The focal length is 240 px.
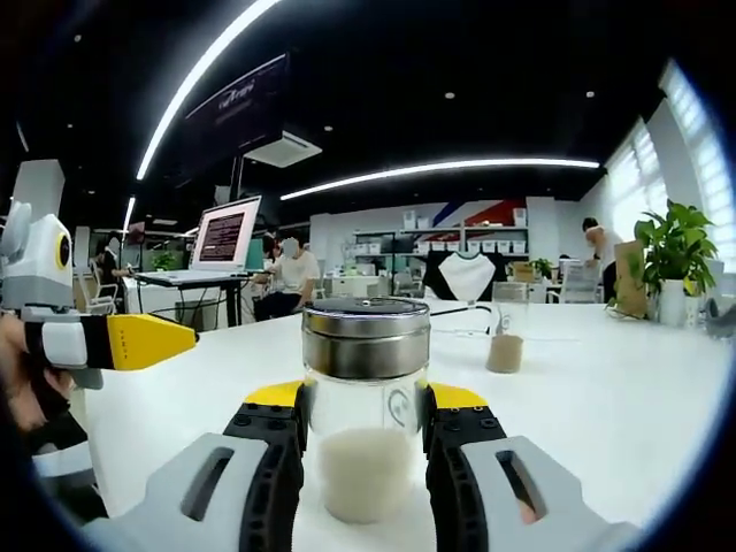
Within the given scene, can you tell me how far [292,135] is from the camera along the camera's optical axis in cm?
244.8

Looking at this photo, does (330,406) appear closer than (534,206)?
Yes

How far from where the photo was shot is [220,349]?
0.345 metres

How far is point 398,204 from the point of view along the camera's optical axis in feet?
17.540

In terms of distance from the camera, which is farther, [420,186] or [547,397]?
[420,186]

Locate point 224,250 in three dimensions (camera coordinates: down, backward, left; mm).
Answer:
(-82, -674, 445)

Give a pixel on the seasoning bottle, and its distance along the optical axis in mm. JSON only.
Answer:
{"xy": [366, 403], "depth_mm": 78}

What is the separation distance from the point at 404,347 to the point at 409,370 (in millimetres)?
10

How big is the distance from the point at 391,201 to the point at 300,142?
3.083m

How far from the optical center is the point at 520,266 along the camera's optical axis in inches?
97.47

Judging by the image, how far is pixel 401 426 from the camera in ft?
0.266

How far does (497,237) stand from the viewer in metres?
4.287

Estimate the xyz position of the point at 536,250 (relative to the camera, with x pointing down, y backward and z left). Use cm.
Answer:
(-49.8, -381.2, -328.3)

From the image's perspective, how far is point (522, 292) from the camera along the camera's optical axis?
26.4cm

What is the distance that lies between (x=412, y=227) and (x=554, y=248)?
3115 mm

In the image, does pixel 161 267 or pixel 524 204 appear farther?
pixel 524 204

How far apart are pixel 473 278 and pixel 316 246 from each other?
5.172 meters

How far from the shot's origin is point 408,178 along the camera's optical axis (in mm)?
4537
